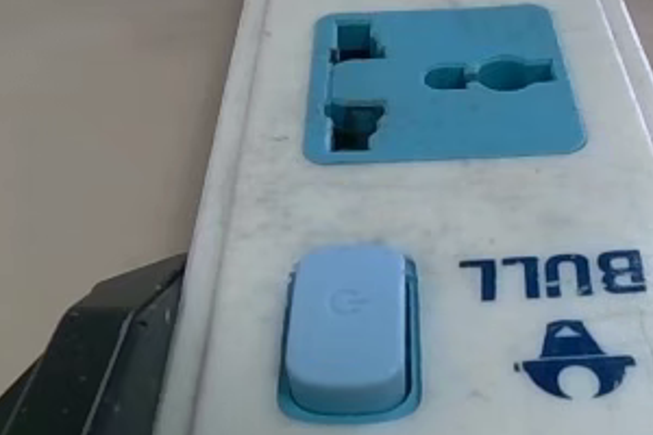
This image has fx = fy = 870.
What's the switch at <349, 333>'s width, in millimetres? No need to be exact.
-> 11 millimetres
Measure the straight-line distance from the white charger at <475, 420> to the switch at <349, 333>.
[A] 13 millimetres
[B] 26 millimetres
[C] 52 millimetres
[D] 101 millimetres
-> [A] 13 millimetres
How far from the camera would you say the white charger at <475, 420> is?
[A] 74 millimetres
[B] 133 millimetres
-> [A] 74 millimetres
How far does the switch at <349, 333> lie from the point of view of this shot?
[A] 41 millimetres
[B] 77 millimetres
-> [B] 77 millimetres
